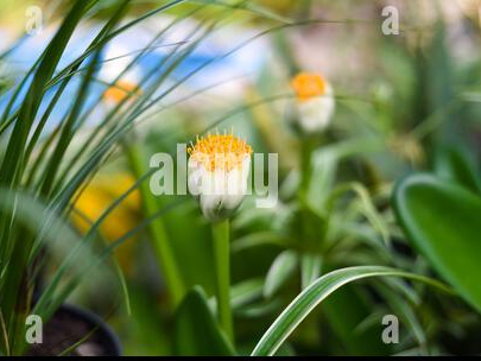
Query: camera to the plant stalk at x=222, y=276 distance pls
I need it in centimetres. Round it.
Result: 91 cm
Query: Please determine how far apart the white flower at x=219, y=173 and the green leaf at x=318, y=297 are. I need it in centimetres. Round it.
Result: 13 cm
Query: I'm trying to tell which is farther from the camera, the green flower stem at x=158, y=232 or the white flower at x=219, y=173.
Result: the green flower stem
